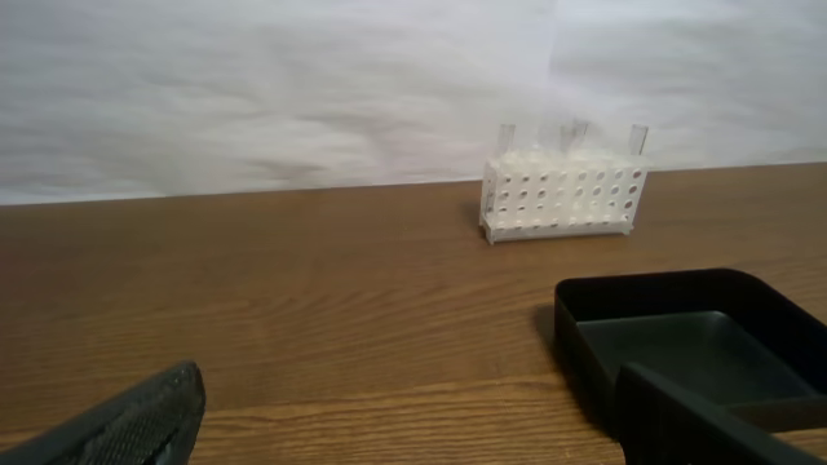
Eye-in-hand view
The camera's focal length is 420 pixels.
fingertips to the translucent white perforated plastic rack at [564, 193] under 700 millimeters? Return a boolean. -> true
